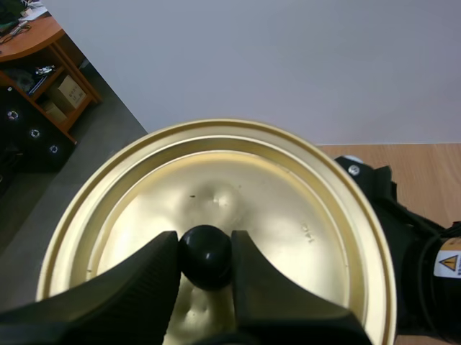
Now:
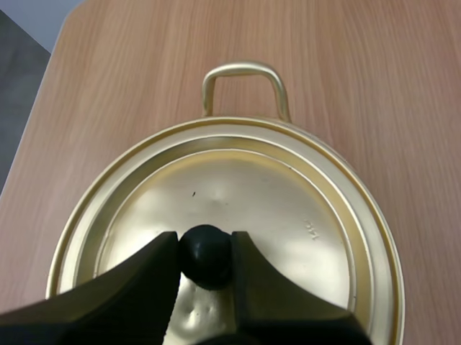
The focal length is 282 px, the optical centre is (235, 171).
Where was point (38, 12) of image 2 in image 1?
hidden
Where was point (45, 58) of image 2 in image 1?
hidden
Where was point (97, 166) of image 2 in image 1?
hidden
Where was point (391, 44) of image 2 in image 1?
[404, 199]
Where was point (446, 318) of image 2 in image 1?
out of view
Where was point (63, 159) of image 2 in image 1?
hidden
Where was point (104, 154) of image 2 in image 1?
hidden
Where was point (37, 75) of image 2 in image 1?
hidden
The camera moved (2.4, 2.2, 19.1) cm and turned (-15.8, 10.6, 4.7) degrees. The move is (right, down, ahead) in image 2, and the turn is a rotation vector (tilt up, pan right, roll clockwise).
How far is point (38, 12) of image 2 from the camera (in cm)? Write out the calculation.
Same point in image 1: hidden, so can't triangulate
Depth ≈ 38.5 cm
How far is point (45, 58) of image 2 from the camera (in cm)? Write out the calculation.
Same point in image 1: hidden, so can't triangulate
Depth ≈ 146.2 cm
